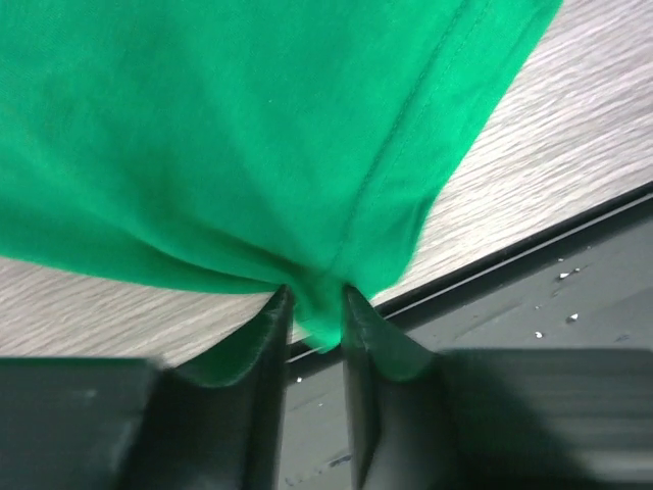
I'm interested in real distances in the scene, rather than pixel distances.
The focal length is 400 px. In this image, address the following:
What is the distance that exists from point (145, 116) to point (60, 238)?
0.158 ft

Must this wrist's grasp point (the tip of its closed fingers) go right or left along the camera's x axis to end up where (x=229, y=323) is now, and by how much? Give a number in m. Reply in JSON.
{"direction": "left", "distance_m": 0.035}

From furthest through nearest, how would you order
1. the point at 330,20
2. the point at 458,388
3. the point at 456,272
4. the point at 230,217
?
the point at 456,272
the point at 230,217
the point at 330,20
the point at 458,388

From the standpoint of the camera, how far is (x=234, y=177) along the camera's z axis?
128 mm

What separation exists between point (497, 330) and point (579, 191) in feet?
0.225

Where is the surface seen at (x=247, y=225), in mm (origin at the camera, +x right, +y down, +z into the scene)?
(-27, -8, 137)

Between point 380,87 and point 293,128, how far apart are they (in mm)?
30

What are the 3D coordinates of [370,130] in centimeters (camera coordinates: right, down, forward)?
(1.4, -3.8, 12.9)

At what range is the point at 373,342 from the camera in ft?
0.307

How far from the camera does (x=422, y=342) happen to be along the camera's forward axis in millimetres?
177

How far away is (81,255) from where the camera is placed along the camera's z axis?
0.426 ft

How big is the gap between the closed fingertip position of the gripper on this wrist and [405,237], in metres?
0.039

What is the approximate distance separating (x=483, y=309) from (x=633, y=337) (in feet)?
0.307

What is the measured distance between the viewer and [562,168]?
15.1cm

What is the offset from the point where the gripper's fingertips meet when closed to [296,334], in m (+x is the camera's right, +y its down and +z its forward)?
(-0.009, 0.017, 0.014)

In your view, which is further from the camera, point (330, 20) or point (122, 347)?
point (122, 347)

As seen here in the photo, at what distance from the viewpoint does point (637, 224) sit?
0.169 m

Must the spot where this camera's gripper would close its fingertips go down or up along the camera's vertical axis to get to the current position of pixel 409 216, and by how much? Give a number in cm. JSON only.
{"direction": "up", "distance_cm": 2.9}

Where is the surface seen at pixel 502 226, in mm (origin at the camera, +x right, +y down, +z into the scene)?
(69, -8, 157)

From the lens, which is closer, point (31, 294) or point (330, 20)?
point (330, 20)

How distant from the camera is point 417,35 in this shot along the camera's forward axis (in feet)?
0.388

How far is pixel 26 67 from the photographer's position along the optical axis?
10.7 centimetres

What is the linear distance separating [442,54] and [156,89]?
0.281 ft

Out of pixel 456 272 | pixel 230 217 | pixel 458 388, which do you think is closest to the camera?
pixel 458 388

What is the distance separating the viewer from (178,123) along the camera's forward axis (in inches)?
4.68

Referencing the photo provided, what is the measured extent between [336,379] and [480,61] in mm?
136

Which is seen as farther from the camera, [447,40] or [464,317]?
[464,317]
